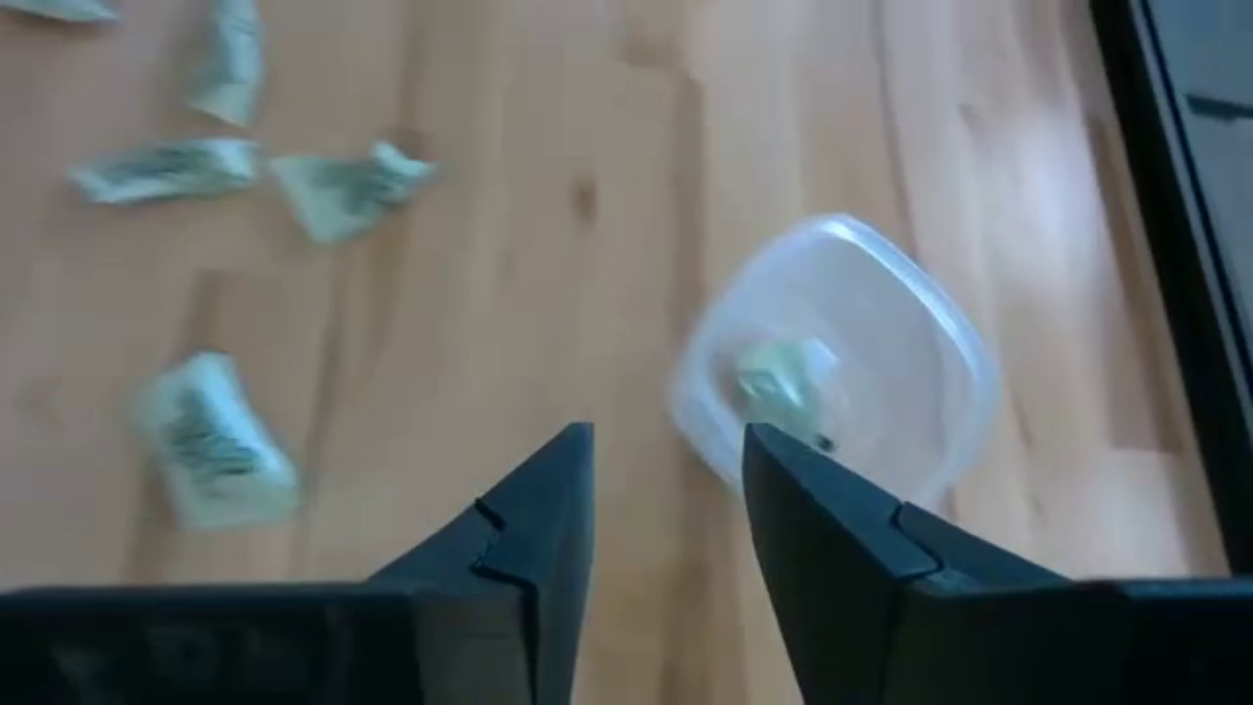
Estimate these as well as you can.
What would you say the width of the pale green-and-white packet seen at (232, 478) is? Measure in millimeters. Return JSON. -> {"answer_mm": 33}
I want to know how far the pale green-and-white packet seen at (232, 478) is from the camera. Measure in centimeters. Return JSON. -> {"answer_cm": 17.7}
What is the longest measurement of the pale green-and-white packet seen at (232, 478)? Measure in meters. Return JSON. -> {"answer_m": 0.052}
